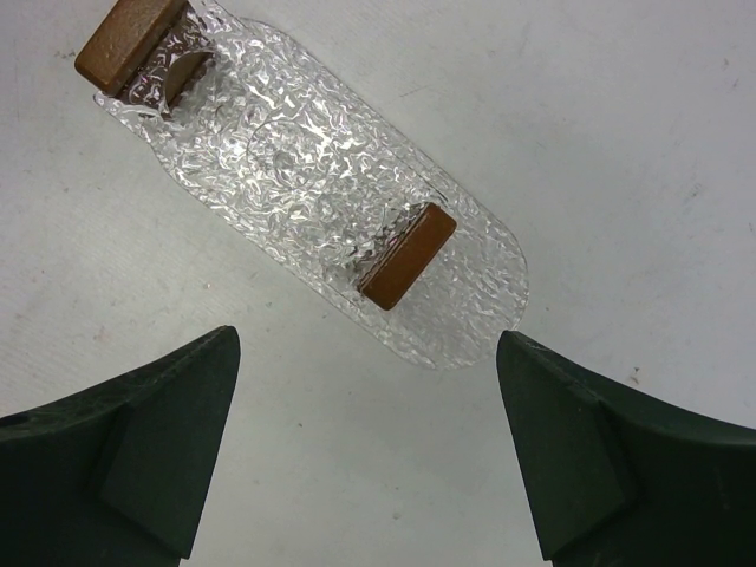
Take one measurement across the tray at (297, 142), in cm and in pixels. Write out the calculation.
Physical size: about 11.6 cm
Opposite edges: (268, 253), (384, 121)
Size in the image = sqrt((384 - 268)^2 + (253 - 121)^2) = 176 px
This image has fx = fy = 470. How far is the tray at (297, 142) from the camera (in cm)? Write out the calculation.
Depth = focal length * physical size / size in the image = 470 * 11.6 / 176 = 31.0 cm
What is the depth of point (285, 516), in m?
0.338
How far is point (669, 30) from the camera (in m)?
0.317
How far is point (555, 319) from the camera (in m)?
0.337
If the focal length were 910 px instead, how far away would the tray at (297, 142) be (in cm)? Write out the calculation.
Depth = focal length * physical size / size in the image = 910 * 11.6 / 176 = 60.0 cm
